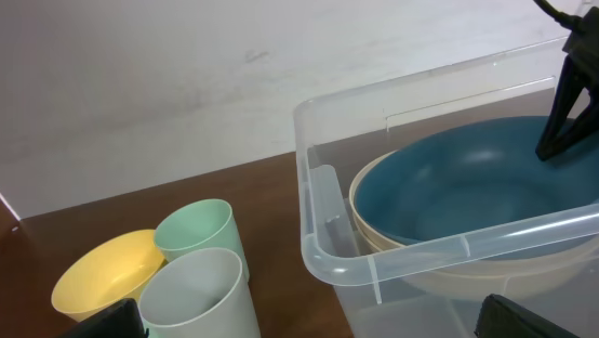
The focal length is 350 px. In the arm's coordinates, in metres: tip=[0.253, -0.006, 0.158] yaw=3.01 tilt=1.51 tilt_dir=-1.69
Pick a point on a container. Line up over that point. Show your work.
Container: pixel (413, 321)
Going straight down, the gripper lands: below the image
Gap right in the image ≈ 0.036 m
Gap up in the image ≈ 0.071 m
Image right, in the arm's axes = (cos(yaw), sin(yaw)) = (cos(3.01), sin(3.01)) = (-0.991, 0.131)
Image up, in the arm's axes = (-sin(yaw), cos(yaw)) = (-0.131, -0.991)
Move = gap right * image right + gap up * image up = 0.036 * (-0.991, 0.131) + 0.071 * (-0.131, -0.991) = (-0.045, -0.066) m
Goal = tip + move = (0.253, -0.006) + (-0.045, -0.066) = (0.208, -0.072) m
Distance to move = sqrt((-0.045)^2 + (-0.066)^2) = 0.080 m
Lined up already (within 0.02 m)? 0.080 >= 0.02, so no
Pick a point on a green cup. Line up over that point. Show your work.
Green cup: pixel (199, 228)
Going straight down, the gripper lands: below the image
Gap right in the image ≈ -0.146 m
Gap up in the image ≈ 0.230 m
Image right, in the arm's axes = (cos(yaw), sin(yaw)) = (cos(3.01), sin(3.01)) = (-0.991, 0.131)
Image up, in the arm's axes = (-sin(yaw), cos(yaw)) = (-0.131, -0.991)
Move = gap right * image right + gap up * image up = -0.146 * (-0.991, 0.131) + 0.230 * (-0.131, -0.991) = (0.115, -0.247) m
Goal = tip + move = (0.253, -0.006) + (0.115, -0.247) = (0.368, -0.253) m
Distance to move = sqrt(0.115^2 + (-0.247)^2) = 0.272 m
Lined up already (within 0.02 m)? 0.272 >= 0.02, so no
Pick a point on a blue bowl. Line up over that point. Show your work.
Blue bowl: pixel (466, 181)
Going straight down, the gripper lands: below the image
Gap right in the image ≈ 0.133 m
Gap up in the image ≈ 0.255 m
Image right, in the arm's axes = (cos(yaw), sin(yaw)) = (cos(3.01), sin(3.01)) = (-0.991, 0.131)
Image up, in the arm's axes = (-sin(yaw), cos(yaw)) = (-0.131, -0.991)
Move = gap right * image right + gap up * image up = 0.133 * (-0.991, 0.131) + 0.255 * (-0.131, -0.991) = (-0.165, -0.235) m
Goal = tip + move = (0.253, -0.006) + (-0.165, -0.235) = (0.088, -0.241) m
Distance to move = sqrt((-0.165)^2 + (-0.235)^2) = 0.287 m
Lined up already (within 0.02 m)? 0.287 >= 0.02, so no
